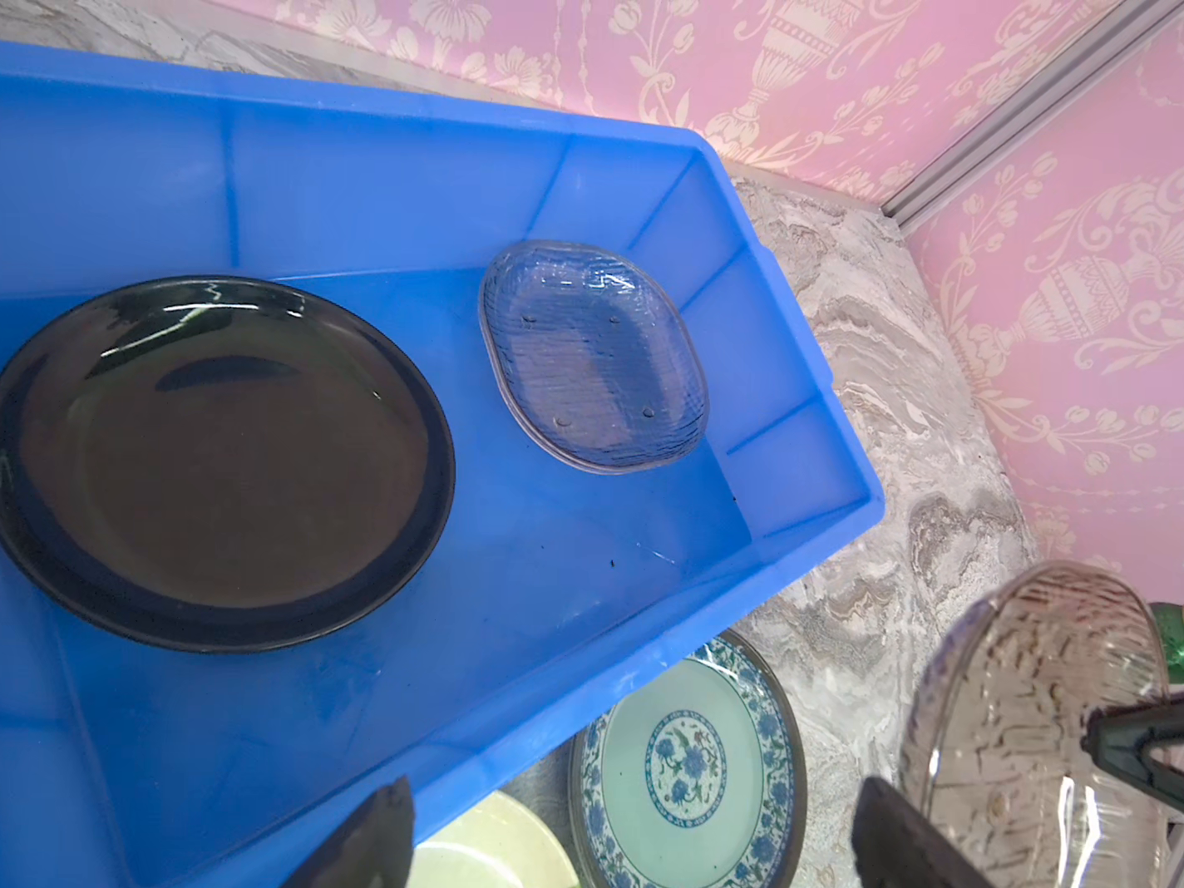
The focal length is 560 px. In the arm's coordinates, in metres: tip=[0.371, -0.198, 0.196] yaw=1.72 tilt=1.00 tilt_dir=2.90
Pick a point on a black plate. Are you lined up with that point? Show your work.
Black plate: at (216, 472)
Spot straight below the gripper: (473, 793)
Offset right in the picture ≈ -0.091 m
Offset up in the picture ≈ 0.104 m
Picture right, in the arm's axes = (cos(yaw), sin(yaw)) = (cos(1.72), sin(1.72)) = (-0.149, 0.989)
Picture up, in the arm's axes = (-sin(yaw), cos(yaw)) = (-0.989, -0.149)
Move = offset right × picture right + offset up × picture up = -0.091 × (-0.149, 0.989) + 0.104 × (-0.989, -0.149) = (-0.089, -0.105) m
New position = tip + move = (0.371, -0.198) + (-0.089, -0.105) = (0.282, -0.303) m
Length of the move = √((-0.089)² + (-0.105)²) = 0.138 m
Lined up (within 0.02 m)? 0.138 ≥ 0.02, so no
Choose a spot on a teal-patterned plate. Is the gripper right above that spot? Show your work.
Teal-patterned plate: at (687, 801)
Spot straight below the gripper: (473, 793)
Offset right in the picture ≈ 0.146 m
Offset up in the picture ≈ -0.011 m
Picture right, in the arm's axes = (cos(yaw), sin(yaw)) = (cos(1.72), sin(1.72)) = (-0.149, 0.989)
Picture up, in the arm's axes = (-sin(yaw), cos(yaw)) = (-0.989, -0.149)
Move = offset right × picture right + offset up × picture up = 0.146 × (-0.149, 0.989) + (-0.011) × (-0.989, -0.149) = (-0.011, 0.146) m
New position = tip + move = (0.371, -0.198) + (-0.011, 0.146) = (0.360, -0.052) m
Length of the move = √((-0.011)² + 0.146²) = 0.146 m
Lined up (within 0.02 m)? 0.146 ≥ 0.02, so no
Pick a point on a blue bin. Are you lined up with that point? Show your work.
Blue bin: at (100, 784)
Spot straight below the gripper: (473, 793)
Offset right in the picture ≈ -0.098 m
Offset up in the picture ≈ 0.002 m
Picture right, in the arm's axes = (cos(yaw), sin(yaw)) = (cos(1.72), sin(1.72)) = (-0.149, 0.989)
Picture up, in the arm's axes = (-sin(yaw), cos(yaw)) = (-0.989, -0.149)
Move = offset right × picture right + offset up × picture up = -0.098 × (-0.149, 0.989) + 0.002 × (-0.989, -0.149) = (0.013, -0.097) m
New position = tip + move = (0.371, -0.198) + (0.013, -0.097) = (0.384, -0.295) m
Length of the move = √(0.013² + (-0.097)²) = 0.098 m
Lined up (within 0.02 m)? 0.098 ≥ 0.02, so no
